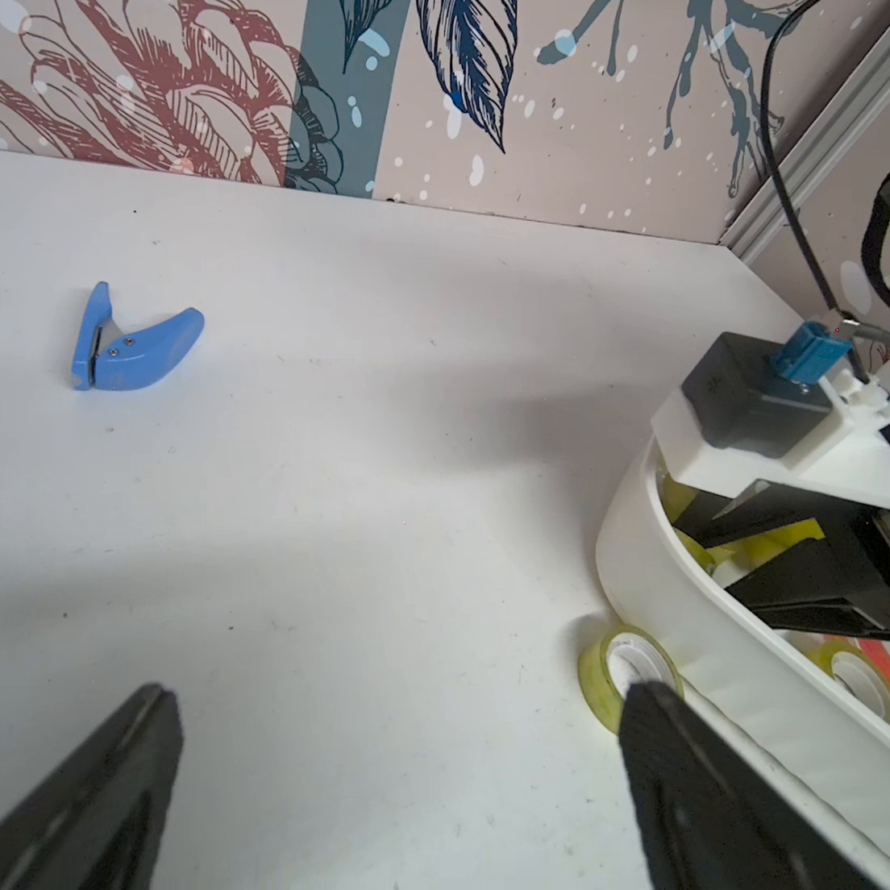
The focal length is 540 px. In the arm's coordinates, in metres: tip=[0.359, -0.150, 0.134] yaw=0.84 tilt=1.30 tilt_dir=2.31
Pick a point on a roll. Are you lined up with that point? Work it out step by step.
Roll: at (625, 659)
Spot straight below the gripper: (277, 844)
Gap right in the picture: about 0.155 m
Gap up in the picture: about 0.073 m
Picture right, in the arm's axes = (cos(yaw), sin(yaw)) = (cos(0.84), sin(0.84)) = (0.667, 0.745)
Picture up, in the arm's axes = (-sin(yaw), cos(yaw)) = (-0.745, 0.667)
Move = gap right * picture right + gap up * picture up = 0.155 * (0.667, 0.745) + 0.073 * (-0.745, 0.667) = (0.049, 0.164) m
New position = tip + move = (0.359, -0.150) + (0.049, 0.164) = (0.408, 0.014) m
Distance to move = sqrt(0.049^2 + 0.164^2) = 0.171 m
Lined up (within 0.02 m)? 0.171 >= 0.02, so no
